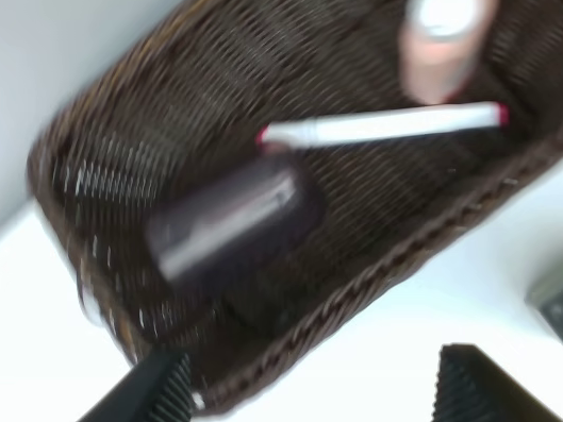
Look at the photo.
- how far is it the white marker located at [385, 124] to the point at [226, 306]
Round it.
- 0.16 meters
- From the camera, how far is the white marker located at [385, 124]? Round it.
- 0.40 meters
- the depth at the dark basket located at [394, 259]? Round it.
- 0.32 meters
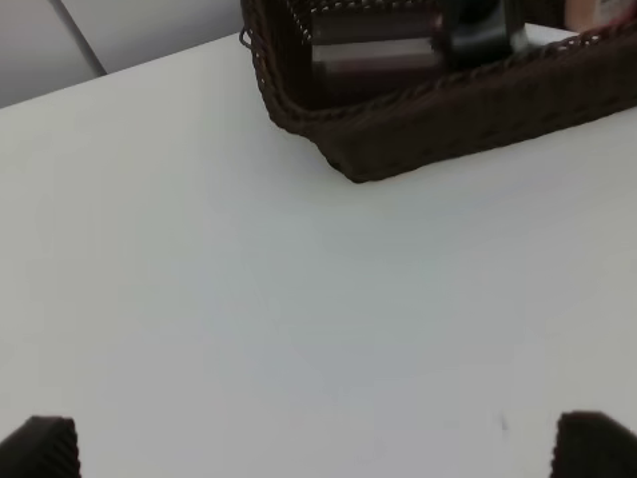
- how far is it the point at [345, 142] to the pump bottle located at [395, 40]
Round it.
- 0.09 meters
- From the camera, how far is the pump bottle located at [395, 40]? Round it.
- 0.54 meters
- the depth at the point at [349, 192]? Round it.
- 0.56 meters
